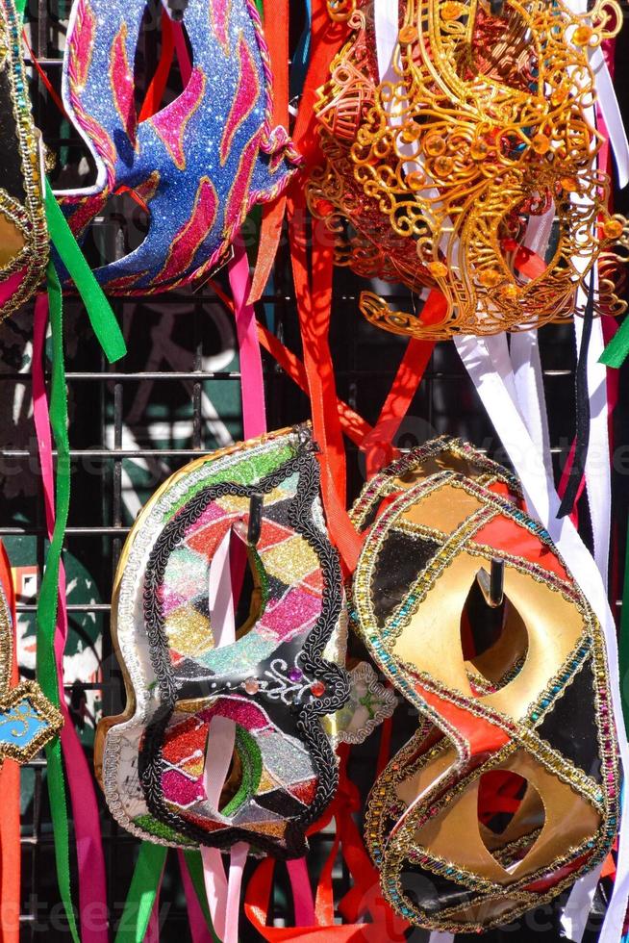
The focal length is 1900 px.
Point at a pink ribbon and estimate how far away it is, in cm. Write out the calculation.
Position in the image: (248, 346)
Endpoints: (237, 239), (256, 437)
Span in the image = √((256 − 237)² + (437 − 239)²) = 199 px
Real span ≈ 8.0 cm
Depth = focal length × real span ÷ span in the image = 1900 × 8.0 ÷ 199 = 76.4 cm
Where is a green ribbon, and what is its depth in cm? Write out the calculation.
Position in the image: (85, 280)
Endpoints: (46, 180), (119, 357)
Span in the image = √((119 − 46)² + (357 − 180)²) = 191 px
Real span ≈ 7.1 cm
Depth = focal length × real span ÷ span in the image = 1900 × 7.1 ÷ 191 = 70.6 cm
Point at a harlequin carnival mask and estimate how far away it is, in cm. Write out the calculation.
Position in the image: (479, 697)
Endpoints: (444, 439), (510, 916)
Span in the image = √((510 − 444)² + (916 − 439)²) = 482 px
Real span ≈ 18.7 cm
Depth = focal length × real span ÷ span in the image = 1900 × 18.7 ÷ 482 = 73.7 cm
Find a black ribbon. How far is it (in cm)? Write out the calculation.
Position in the image: (580, 409)
Endpoints: (570, 513), (593, 270)
Span in the image = √((593 − 570)² + (513 − 270)²) = 244 px
Real span ≈ 9.7 cm
Depth = focal length × real span ÷ span in the image = 1900 × 9.7 ÷ 244 = 75.5 cm
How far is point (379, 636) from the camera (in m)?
0.727
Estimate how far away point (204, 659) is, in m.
0.710
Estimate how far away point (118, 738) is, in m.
0.711
